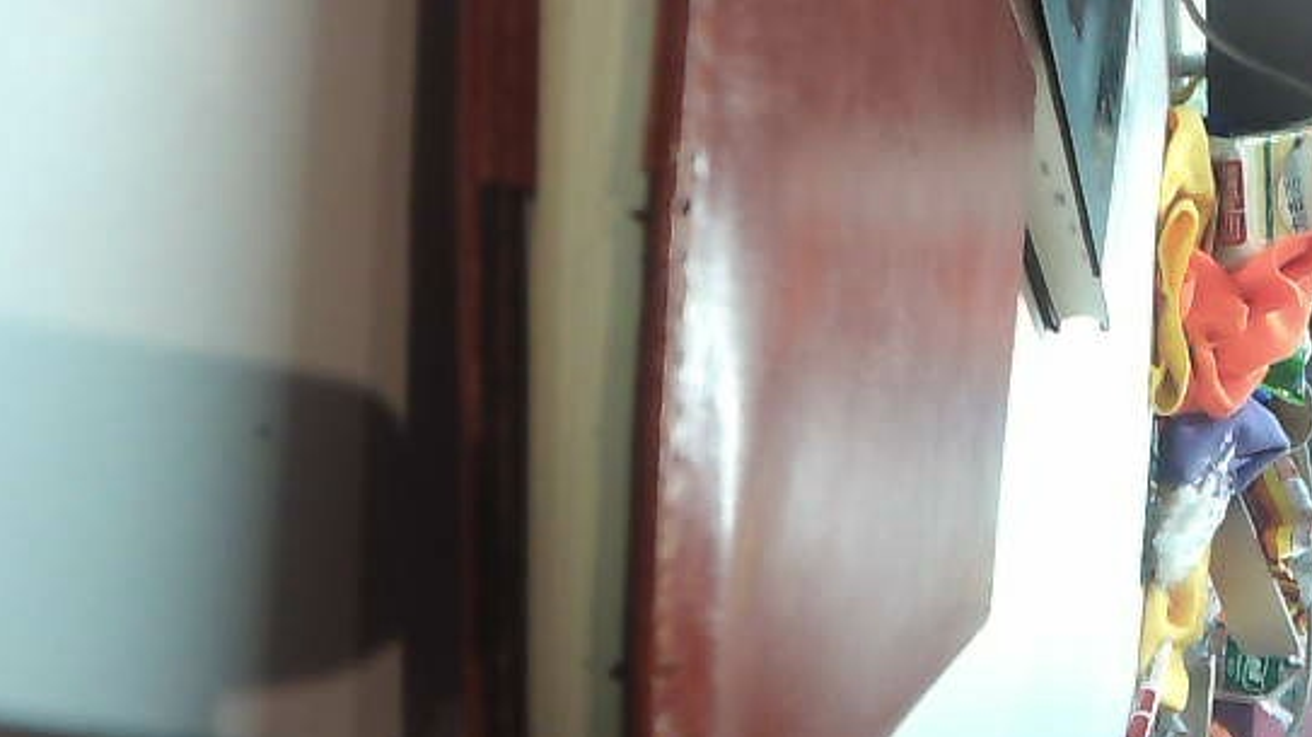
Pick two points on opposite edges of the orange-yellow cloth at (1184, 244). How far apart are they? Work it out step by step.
Physical span ≈ 24.1 cm
Edges: (1177, 410), (1191, 111)
Span in pixels = √((1191 − 1177)² + (410 − 111)²) = 299 px
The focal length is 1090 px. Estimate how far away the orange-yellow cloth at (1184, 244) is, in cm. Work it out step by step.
Distance = focal length × physical span / span in pixels = 1090 × 24.1 / 299 = 87.9 cm
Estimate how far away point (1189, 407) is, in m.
0.965
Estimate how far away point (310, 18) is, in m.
0.094
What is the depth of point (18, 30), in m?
0.073
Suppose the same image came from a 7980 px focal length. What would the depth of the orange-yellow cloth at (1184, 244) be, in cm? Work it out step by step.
Distance = focal length × physical span / span in pixels = 7980 × 24.1 / 299 = 643.2 cm
